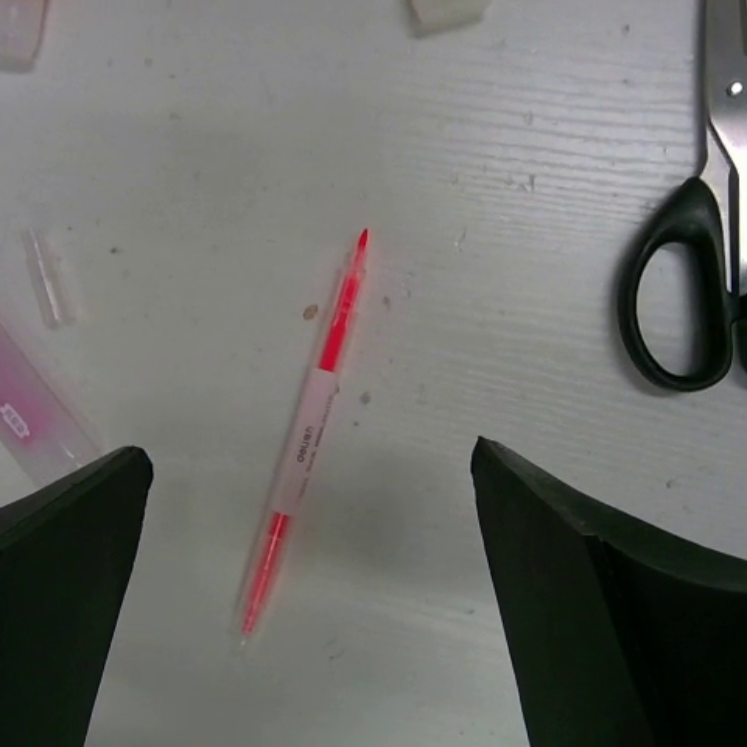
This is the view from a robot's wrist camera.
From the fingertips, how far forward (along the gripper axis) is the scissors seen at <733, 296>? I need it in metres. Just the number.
0.048
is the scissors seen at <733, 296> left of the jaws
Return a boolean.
false
